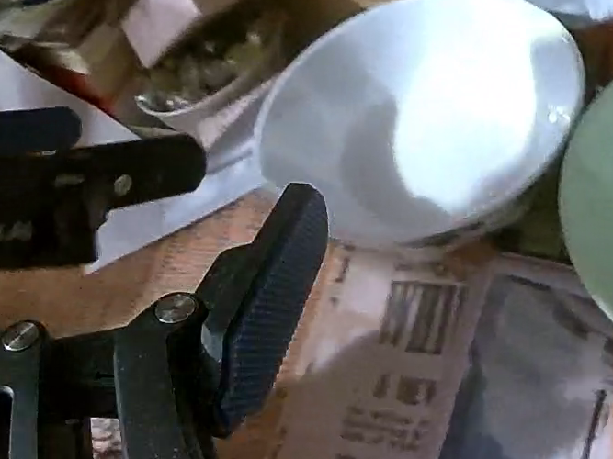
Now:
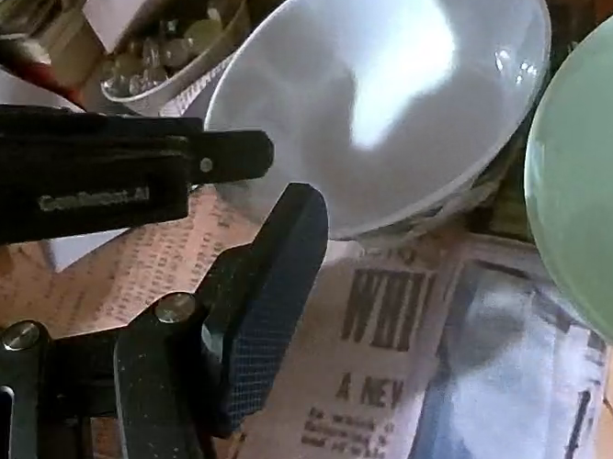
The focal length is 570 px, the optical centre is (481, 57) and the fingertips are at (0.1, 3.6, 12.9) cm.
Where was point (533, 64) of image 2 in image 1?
[565, 103]
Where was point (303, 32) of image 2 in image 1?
[347, 61]
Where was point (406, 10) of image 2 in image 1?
[445, 47]
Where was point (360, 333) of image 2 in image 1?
[397, 338]
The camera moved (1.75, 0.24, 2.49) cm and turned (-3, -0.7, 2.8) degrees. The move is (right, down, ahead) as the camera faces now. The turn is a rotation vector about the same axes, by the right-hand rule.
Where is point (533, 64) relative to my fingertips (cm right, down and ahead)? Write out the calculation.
In image 1: (565, 103)
Lens distortion: small
Without the rotation = (565, 103) rotated by (3, 0.7, -2.8) degrees = (573, 69)
Parallax in x = 573 - 533 = 40 px
Pixels from centre = 573 - 481 = 92 px
Depth = (focal length · move right - pixels from centre · move ahead) / parallax = (570 · 1.75 - 92 · 2.49) / 40 = (997.5 - 229.08) / 40 = 768.42 / 40 = 19.2 cm
Right of the camera = (x - centre x) · depth / focal length = (533 - 481) · 19.2 / 570 = 1.8 cm
Down from the camera = (y - centre y) · depth / focal length = (64 - 57) · 19.2 / 570 = 0.2 cm
From the fingertips = (right, down, depth) - fingertips = (1.8, 0.2, 19.2) - (0.1, 3.6, 12.9) = (1.7, -3.4, 6.3) cm
Between the fingers? no
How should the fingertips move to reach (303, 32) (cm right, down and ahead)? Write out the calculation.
In image 1: (347, 61)
Lens distortion: small
Without the rotation = (347, 61) rotated by (3, 0.7, -2.8) degrees = (354, 38)
Parallax in x = 354 - 303 = 51 px
Pixels from centre = 354 - 481 = -127 px
Depth = (focal length · move right - pixels from centre · move ahead) / parallax = (570 · 1.75 - (-127) · 2.49) / 51 = (997.5 - (-316.23)) / 51 = 1313.73 / 51 = 25.8 cm
Right of the camera ≈ -8.3 cm
Down from the camera ≈ -1.2 cm
From the fingertips = (right, down, depth) - fingertips = (-8.3, -1.2, 25.8) - (0.1, 3.6, 12.9) = (-8.4, -4.8, 12.9) cm
Between the fingers? no
